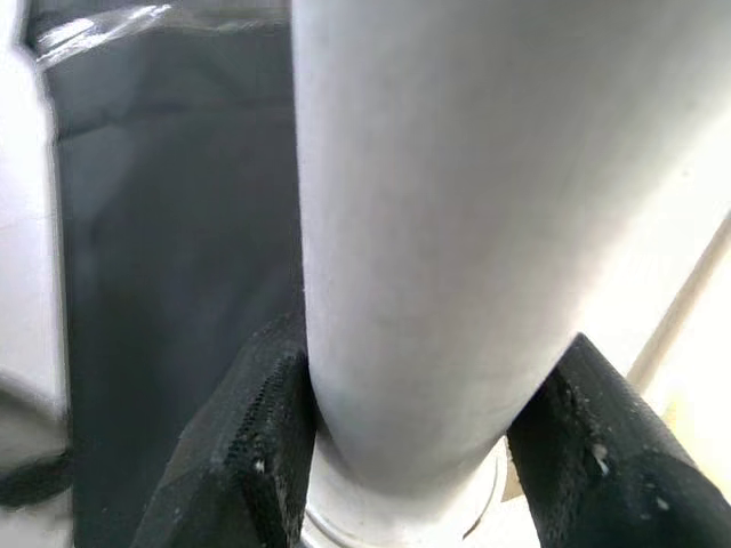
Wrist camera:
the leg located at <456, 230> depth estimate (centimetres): 5.8
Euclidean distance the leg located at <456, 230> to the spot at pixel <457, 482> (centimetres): 4.7
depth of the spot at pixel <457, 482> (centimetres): 8.0
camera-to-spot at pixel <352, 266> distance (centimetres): 5.7
